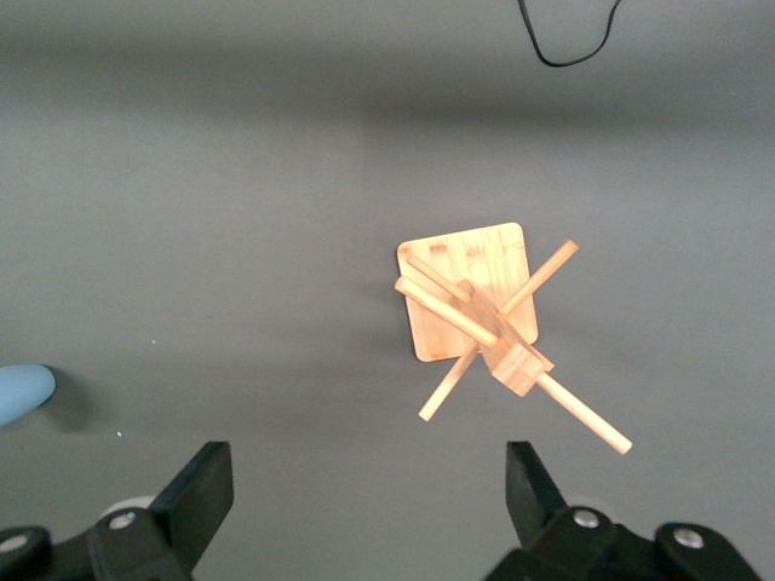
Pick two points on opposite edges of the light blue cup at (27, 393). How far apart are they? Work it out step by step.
Real size ~ 6.6 cm
Endpoints: (27, 364), (27, 412)
Size in the image = 412 - 364 = 48 px
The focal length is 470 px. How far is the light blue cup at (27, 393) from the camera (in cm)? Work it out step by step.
Distance = focal length * real size / size in the image = 470 * 6.6 / 48 = 64.6 cm
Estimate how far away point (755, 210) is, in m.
0.574
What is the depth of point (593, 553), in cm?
9.3
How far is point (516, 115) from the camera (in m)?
0.581
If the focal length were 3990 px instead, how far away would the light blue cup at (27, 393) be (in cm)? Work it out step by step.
Distance = focal length * real size / size in the image = 3990 * 6.6 / 48 = 548.6 cm
